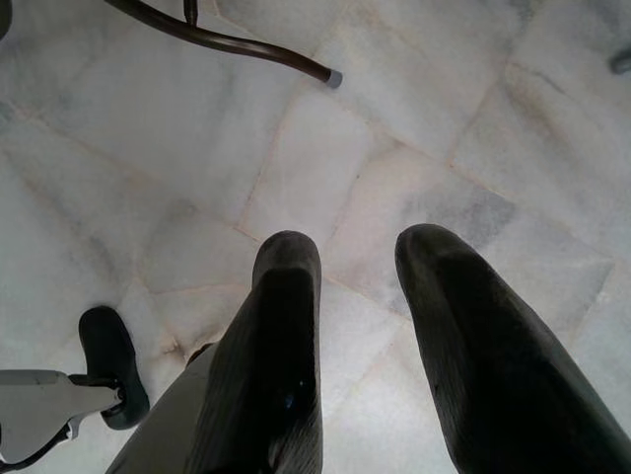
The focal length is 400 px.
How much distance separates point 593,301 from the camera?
0.66 m

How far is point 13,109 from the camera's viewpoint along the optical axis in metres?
0.66

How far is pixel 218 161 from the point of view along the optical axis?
652 millimetres

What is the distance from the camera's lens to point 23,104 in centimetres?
65.7

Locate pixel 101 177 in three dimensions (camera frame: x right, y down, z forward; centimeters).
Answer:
(-35.6, -9.3, 65.1)

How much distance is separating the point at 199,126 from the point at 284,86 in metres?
0.15

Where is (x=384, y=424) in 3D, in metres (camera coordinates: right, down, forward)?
(0.111, 0.312, 0.648)

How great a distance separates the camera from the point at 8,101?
2.158ft

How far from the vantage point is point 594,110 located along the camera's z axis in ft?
2.15

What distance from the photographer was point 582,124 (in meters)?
0.65

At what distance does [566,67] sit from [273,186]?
52.6 centimetres

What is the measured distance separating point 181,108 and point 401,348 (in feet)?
1.76

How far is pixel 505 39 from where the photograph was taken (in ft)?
2.15

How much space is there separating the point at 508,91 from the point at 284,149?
15.16 inches

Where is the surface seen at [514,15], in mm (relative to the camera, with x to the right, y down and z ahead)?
(330, -364, 655)

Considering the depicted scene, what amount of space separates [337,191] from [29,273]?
52.7cm

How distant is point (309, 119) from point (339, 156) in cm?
7.9

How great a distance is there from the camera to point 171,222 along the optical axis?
2.127ft
